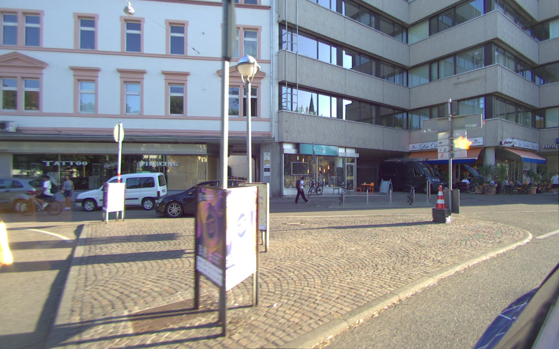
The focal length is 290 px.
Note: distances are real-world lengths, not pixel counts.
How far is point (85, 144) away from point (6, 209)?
5.09 m

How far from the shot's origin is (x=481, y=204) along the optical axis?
15.3 m

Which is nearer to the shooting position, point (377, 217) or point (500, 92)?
point (377, 217)

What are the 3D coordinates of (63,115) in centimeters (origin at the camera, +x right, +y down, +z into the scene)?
(-1295, -328, 1766)

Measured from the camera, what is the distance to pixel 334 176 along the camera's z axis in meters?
22.3

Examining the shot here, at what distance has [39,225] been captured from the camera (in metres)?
9.25

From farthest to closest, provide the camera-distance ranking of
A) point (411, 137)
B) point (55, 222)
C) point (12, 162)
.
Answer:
point (411, 137), point (12, 162), point (55, 222)

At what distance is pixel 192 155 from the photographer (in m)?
18.7

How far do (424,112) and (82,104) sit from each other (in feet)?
89.9

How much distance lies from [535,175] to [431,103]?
31.1 feet

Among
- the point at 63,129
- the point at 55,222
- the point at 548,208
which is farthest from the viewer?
the point at 63,129

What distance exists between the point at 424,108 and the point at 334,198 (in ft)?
49.2

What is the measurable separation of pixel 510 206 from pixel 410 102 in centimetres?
1527

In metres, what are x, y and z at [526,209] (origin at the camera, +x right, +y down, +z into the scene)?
(11.02, 1.62, 12.69)

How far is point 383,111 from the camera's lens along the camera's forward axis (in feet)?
98.3

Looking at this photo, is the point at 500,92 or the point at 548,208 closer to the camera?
the point at 548,208

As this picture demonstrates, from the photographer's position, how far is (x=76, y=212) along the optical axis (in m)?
13.4

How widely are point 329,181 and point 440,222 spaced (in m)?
13.2

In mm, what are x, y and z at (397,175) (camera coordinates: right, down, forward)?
(10242, 317, 24295)

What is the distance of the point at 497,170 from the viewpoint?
21462mm

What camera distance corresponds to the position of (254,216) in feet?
34.7

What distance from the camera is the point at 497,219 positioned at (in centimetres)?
974

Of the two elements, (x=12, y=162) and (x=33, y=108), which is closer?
(x=12, y=162)
